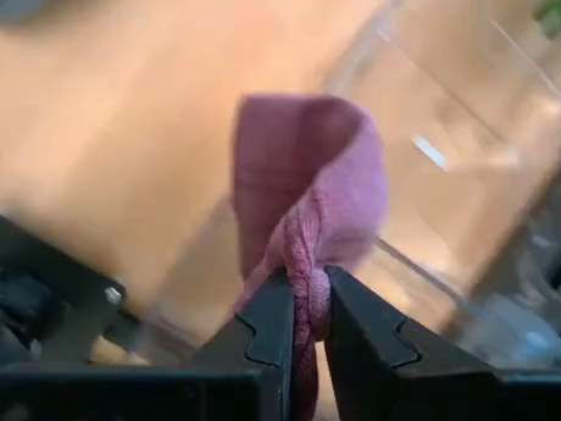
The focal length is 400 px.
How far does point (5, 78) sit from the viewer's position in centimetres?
28.1

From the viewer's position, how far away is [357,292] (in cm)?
8.4

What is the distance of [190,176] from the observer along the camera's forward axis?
334 mm

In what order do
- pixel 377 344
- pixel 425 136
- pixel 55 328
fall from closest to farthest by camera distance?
pixel 377 344
pixel 55 328
pixel 425 136

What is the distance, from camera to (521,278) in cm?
46.4

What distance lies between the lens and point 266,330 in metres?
0.067

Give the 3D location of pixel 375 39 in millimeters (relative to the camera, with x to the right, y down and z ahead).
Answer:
(85, -155, 364)

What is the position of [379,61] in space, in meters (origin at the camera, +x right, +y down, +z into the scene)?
(0.091, -0.137, 0.369)

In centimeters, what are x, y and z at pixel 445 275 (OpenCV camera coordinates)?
(17.6, 6.9, 43.2)

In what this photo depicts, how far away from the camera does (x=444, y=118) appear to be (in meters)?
0.400

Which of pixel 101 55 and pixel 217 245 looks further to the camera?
pixel 217 245

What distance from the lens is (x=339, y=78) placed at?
35.9 centimetres

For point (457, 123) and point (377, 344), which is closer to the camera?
point (377, 344)

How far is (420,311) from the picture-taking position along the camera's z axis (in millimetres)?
429

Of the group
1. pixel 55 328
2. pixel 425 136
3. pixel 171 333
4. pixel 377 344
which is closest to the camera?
pixel 377 344

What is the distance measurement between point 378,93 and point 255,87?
0.118 m

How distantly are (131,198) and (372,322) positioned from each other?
289 millimetres

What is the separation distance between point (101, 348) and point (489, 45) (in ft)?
1.510

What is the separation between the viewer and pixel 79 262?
296 mm

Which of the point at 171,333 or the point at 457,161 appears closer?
the point at 171,333

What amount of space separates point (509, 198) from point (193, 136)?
34.3 centimetres

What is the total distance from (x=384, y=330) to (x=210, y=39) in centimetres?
30.9

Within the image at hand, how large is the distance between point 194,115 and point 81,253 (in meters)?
0.148
